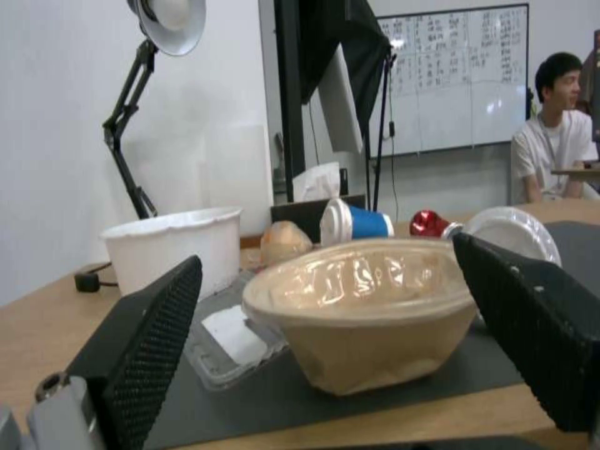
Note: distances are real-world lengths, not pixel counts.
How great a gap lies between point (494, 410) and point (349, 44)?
1.325 metres

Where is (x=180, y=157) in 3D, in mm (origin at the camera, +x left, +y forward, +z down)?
(315, 783, -138)

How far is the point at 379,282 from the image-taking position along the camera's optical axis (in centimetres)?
30.2

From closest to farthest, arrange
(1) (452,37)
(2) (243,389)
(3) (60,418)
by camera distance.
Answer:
(3) (60,418), (2) (243,389), (1) (452,37)

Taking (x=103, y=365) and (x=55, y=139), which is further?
(x=55, y=139)

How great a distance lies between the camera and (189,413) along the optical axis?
0.234m

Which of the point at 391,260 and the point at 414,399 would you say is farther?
the point at 391,260

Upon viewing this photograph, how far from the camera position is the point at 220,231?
458 millimetres

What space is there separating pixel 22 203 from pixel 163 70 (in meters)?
0.436

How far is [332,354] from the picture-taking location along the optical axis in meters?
0.204

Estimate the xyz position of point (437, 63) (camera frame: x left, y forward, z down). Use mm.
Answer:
(-1167, 2622, -1069)

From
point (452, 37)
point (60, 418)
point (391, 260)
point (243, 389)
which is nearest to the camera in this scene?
point (60, 418)

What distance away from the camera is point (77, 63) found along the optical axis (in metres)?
0.732

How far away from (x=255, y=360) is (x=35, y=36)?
85.1 cm

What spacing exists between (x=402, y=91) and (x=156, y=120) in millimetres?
2332

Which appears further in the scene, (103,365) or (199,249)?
(199,249)

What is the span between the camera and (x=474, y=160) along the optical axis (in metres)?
3.086

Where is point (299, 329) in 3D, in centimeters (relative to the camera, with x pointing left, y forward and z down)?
(0.2, 19.9, 4.9)

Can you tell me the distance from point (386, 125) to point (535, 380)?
2.739 metres

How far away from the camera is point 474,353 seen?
26.3 centimetres

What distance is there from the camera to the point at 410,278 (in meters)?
0.297

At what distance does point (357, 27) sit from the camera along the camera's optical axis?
53.86 inches

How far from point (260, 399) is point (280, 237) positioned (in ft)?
0.981
